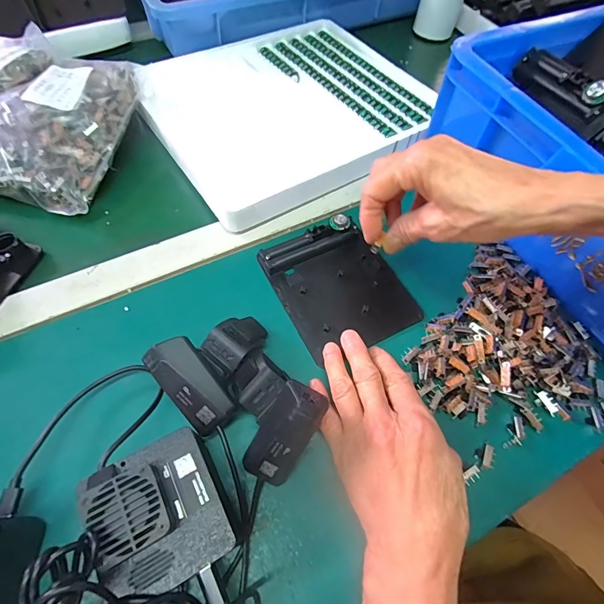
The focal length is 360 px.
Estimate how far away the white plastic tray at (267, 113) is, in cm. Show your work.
Endpoints: (197, 192), (428, 86)
Actual span: about 31.6 cm
Span in the image = sqrt((428 - 197)^2 + (192 - 86)^2) = 254 px
Depth = focal length * actual span / span in the image = 360 * 31.6 / 254 = 44.8 cm
